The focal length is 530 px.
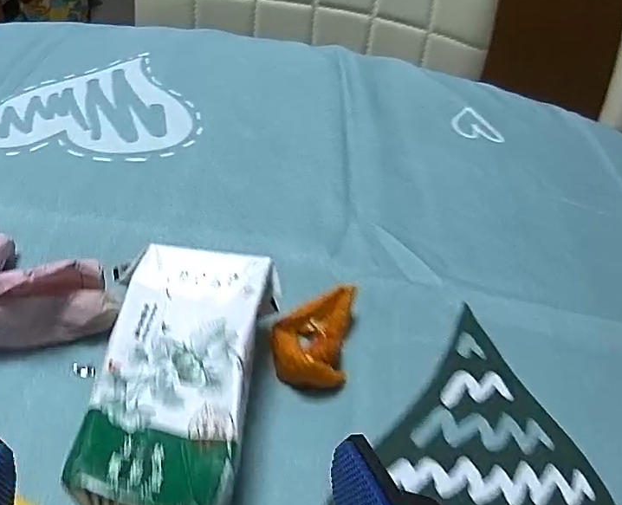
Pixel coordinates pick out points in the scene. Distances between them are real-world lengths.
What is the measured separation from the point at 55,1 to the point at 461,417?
8.451ft

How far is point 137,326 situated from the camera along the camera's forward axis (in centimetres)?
17.8

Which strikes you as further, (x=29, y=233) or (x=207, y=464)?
(x=29, y=233)

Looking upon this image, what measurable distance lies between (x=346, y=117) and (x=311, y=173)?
8.0 centimetres

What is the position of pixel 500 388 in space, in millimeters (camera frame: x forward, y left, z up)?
(233, -90, -59)

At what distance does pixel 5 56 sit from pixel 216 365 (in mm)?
398

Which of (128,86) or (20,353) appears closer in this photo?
(20,353)

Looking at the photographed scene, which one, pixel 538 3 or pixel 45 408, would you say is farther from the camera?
pixel 538 3

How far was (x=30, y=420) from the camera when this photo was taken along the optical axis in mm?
179

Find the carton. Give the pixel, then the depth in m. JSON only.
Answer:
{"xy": [172, 401], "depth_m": 0.160}

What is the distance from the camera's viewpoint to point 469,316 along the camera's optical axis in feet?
0.852

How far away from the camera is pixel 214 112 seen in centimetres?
35.7

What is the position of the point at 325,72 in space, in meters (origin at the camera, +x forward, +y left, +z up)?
(0.428, -0.017, 0.149)

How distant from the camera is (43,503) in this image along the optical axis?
15.7 cm

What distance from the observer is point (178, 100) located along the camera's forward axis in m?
0.364

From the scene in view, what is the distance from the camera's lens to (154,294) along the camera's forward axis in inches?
7.42

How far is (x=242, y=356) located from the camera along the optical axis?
0.172 m

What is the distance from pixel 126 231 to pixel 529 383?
0.704 ft
